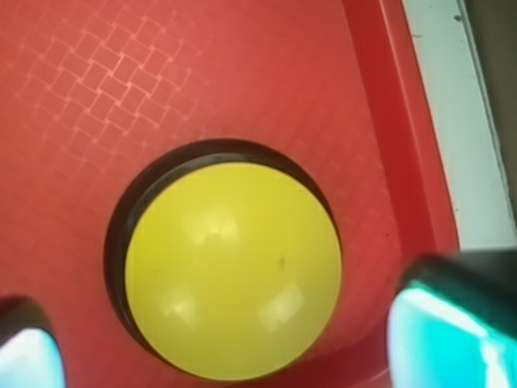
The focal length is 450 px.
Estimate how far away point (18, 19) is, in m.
0.16
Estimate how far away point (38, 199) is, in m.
0.16
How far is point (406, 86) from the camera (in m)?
0.17
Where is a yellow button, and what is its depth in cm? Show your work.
Pixel: (233, 257)
Endpoints: (233, 162), (233, 380)
Size in the image = 380 - 162 = 218 px
True size: about 6.9 cm
Distance from the camera = focal length * true size / size in the image = 450 * 6.9 / 218 = 14.2 cm
